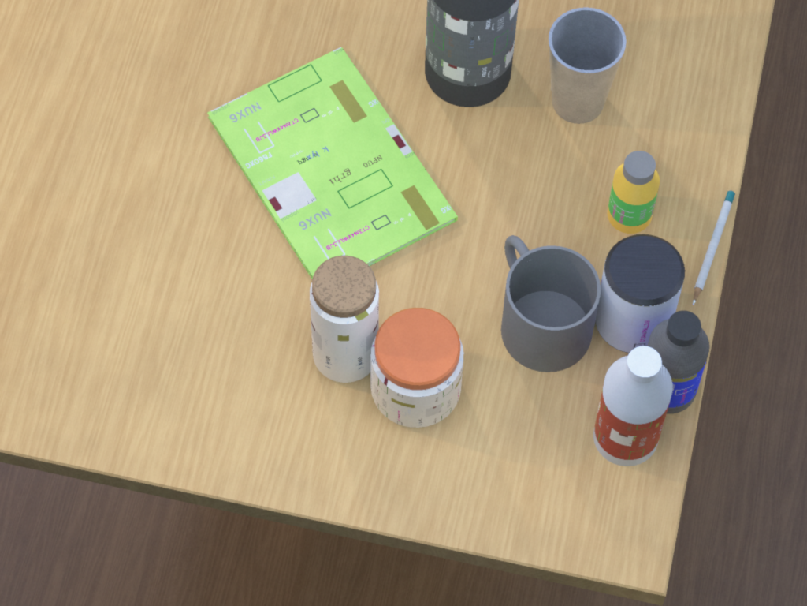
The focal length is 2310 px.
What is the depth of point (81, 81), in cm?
232.6
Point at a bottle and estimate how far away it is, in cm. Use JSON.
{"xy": [682, 355], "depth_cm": 207.8}
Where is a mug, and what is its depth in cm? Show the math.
Position in the image: (548, 305)
Opposite edges: (548, 372), (553, 246)
Apparent span = √((553 − 548)² + (372 − 246)²) = 126 px
Actual span ≈ 12.2 cm
Distance from the camera = focal length × actual span ÷ apparent span = 2310 × 12.2 ÷ 126 = 223.7 cm
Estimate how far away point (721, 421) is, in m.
3.12
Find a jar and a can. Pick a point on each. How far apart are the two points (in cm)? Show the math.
Jar: pixel (343, 318), depth ≈ 206.1 cm
Can: pixel (638, 289), depth ≈ 210.6 cm
Offset in the image plane ≈ 26.9 cm
Depth offset = 210.6 − 206.1 = 4.5 cm
Total distance = √(offset in the image plane² + depth offset²) = √(26.9² + 4.5²) = 27.3 cm
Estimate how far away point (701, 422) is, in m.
3.12
